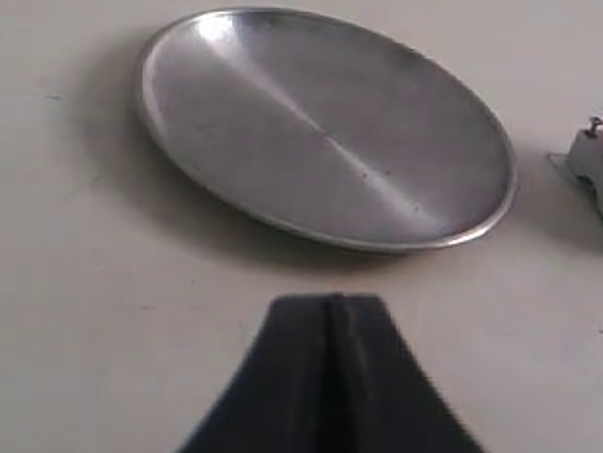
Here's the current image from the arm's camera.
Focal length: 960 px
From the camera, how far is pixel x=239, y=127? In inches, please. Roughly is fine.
Roughly 19 in.
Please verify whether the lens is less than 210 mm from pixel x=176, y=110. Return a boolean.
False
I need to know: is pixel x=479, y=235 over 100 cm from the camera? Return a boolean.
False
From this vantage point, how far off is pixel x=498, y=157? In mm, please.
Somewhere near 504 mm.
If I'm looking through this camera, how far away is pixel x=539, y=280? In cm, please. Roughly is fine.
About 46 cm from the camera.
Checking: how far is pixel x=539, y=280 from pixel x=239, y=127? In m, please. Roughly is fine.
Around 0.16 m.
